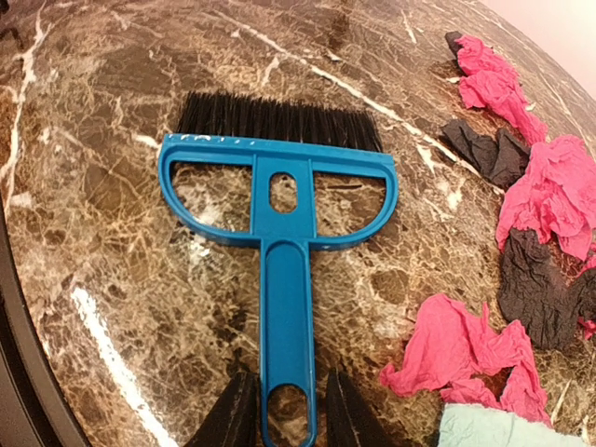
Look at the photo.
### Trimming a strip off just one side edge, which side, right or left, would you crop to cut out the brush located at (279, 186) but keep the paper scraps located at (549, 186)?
left

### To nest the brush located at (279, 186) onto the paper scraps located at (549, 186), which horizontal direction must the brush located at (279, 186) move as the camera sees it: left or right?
right

